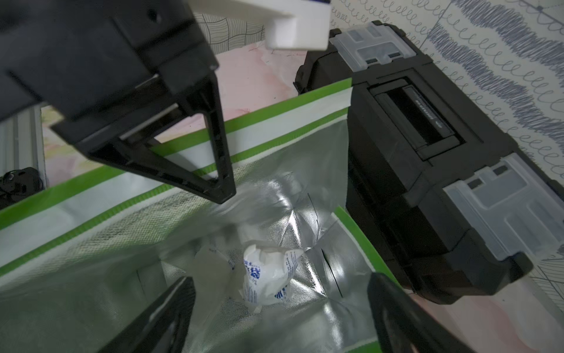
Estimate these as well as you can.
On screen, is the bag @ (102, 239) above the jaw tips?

yes

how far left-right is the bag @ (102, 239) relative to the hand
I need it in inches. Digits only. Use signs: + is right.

-4.5

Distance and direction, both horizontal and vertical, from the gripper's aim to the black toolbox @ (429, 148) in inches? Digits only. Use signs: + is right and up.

(+7.4, +0.1)

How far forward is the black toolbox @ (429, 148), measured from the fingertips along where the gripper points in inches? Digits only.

6.8

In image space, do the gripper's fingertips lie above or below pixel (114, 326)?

above

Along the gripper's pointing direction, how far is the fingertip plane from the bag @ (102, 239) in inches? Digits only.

1.2

